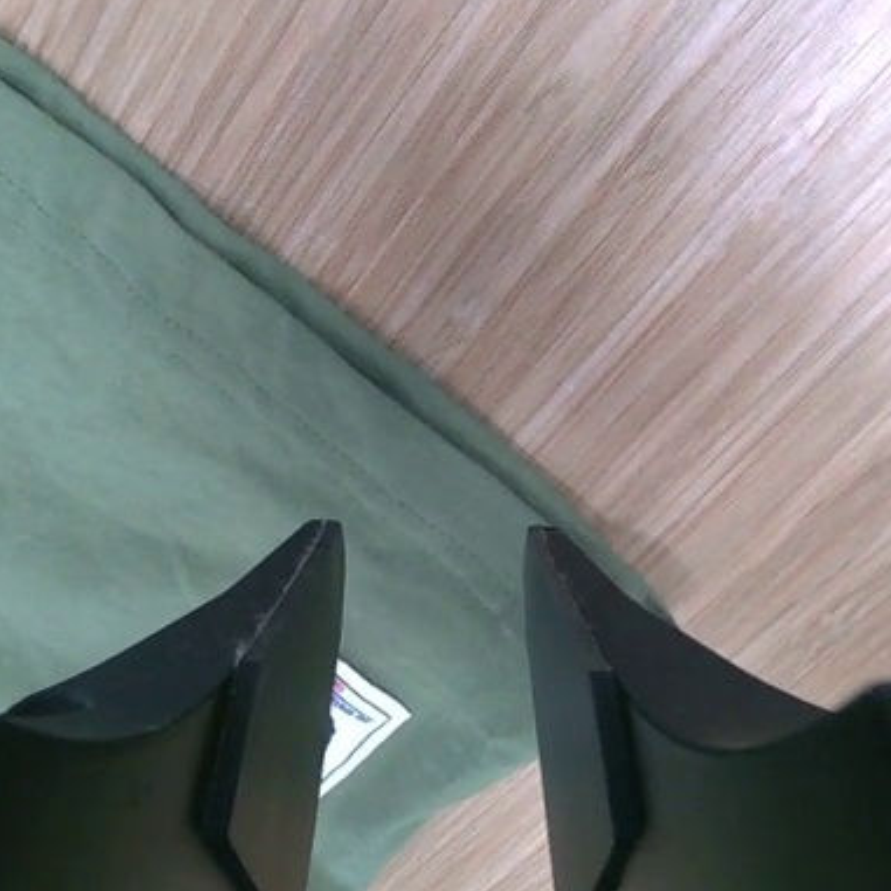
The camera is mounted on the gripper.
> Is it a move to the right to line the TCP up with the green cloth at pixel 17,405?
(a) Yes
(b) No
(b)
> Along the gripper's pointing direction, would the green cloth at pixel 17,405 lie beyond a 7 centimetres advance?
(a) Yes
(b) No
(b)
